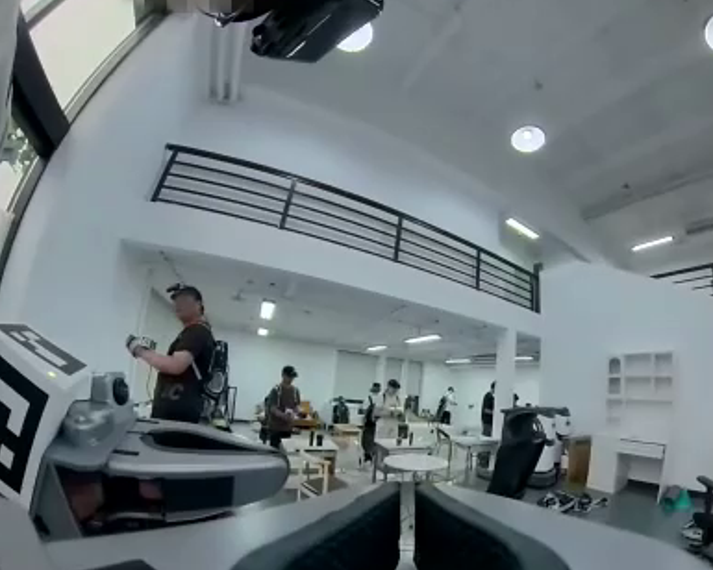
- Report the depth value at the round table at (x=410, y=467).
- Roughly 1.64 meters
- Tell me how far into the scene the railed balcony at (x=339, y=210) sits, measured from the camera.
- Roughly 3.81 meters
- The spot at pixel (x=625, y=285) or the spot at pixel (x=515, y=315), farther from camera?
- The spot at pixel (x=515, y=315)
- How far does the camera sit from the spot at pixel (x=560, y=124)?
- Roughly 4.17 meters
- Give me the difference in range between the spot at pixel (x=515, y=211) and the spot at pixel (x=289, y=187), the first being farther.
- Roughly 1.45 meters
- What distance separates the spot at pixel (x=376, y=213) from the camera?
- Roughly 3.98 meters
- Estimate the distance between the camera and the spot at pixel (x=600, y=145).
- Roughly 4.13 meters
